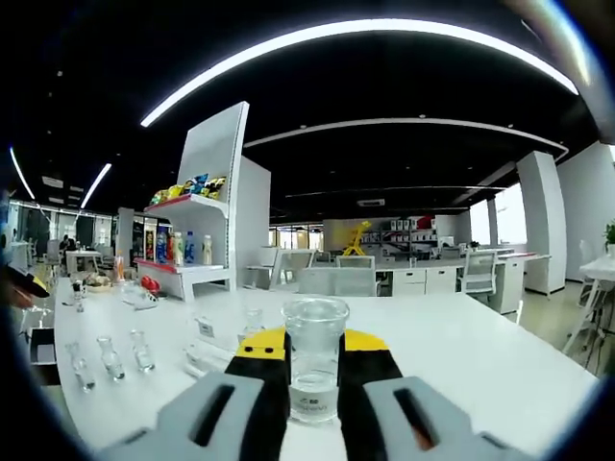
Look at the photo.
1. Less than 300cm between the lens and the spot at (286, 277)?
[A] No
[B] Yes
[B]
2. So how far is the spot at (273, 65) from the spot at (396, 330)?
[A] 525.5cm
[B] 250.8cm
[B]
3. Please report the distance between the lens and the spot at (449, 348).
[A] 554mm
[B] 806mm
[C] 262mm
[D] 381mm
[D]
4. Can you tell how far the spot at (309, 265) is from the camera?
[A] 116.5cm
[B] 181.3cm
[B]
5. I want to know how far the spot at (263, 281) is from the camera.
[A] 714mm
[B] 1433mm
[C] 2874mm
[C]
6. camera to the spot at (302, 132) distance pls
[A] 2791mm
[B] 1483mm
[A]
